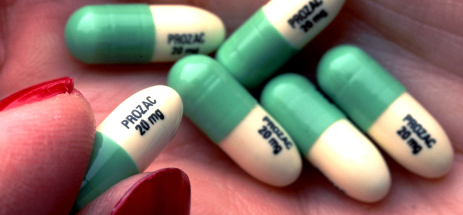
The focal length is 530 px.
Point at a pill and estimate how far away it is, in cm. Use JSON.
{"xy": [141, 33], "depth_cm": 5.1}
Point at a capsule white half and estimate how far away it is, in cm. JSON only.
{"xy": [413, 138], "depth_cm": 4.9}
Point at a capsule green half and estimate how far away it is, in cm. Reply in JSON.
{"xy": [111, 34], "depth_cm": 5.0}
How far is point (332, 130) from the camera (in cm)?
4.9
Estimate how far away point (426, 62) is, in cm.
5.4
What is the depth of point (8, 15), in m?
0.050
